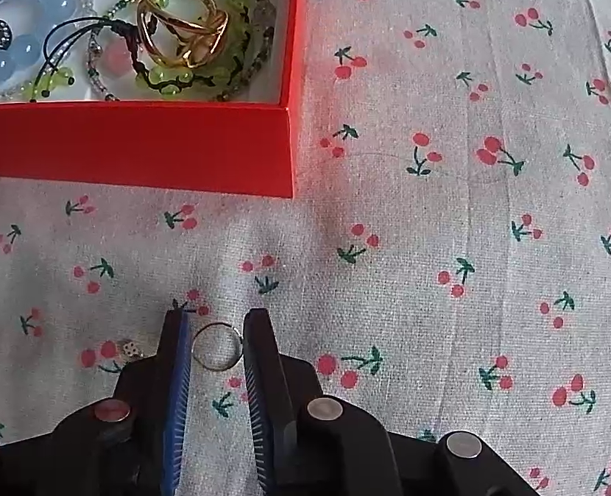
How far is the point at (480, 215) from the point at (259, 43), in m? 0.09
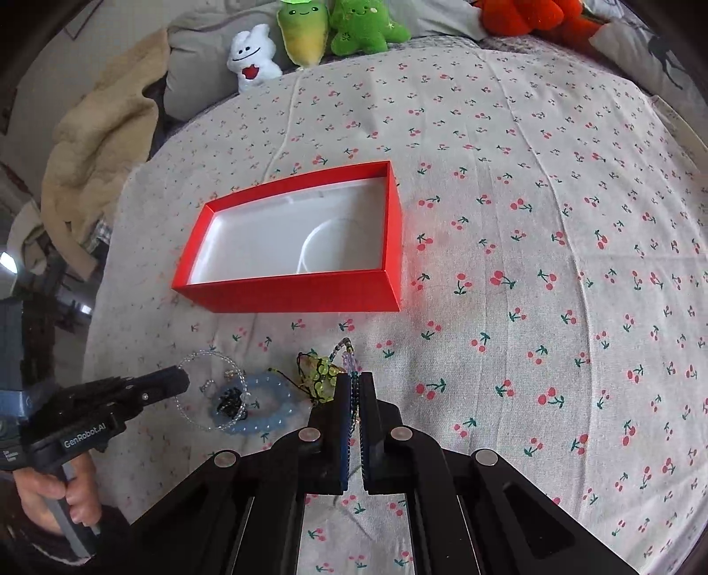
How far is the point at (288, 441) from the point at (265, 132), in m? 0.40
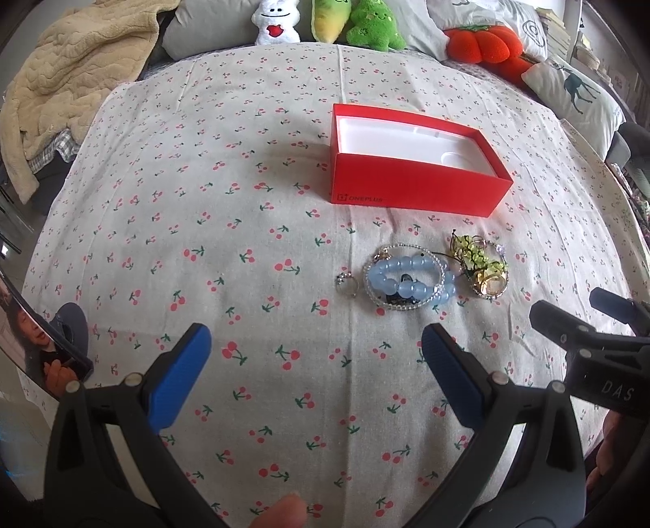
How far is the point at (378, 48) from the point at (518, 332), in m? 0.67
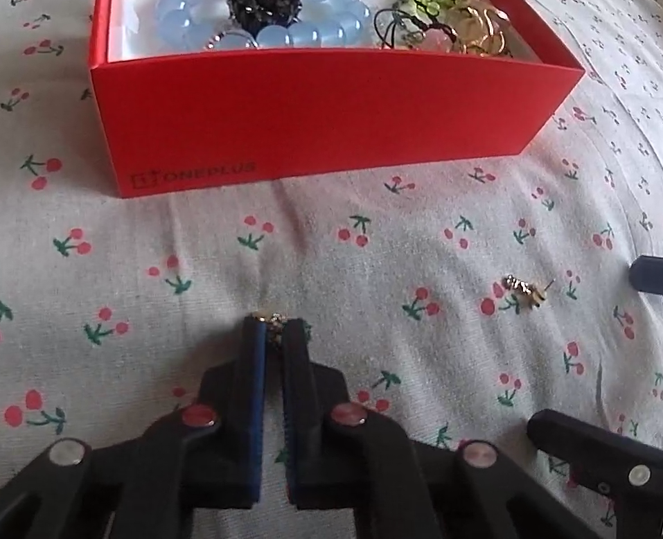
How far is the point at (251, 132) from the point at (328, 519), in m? 0.11
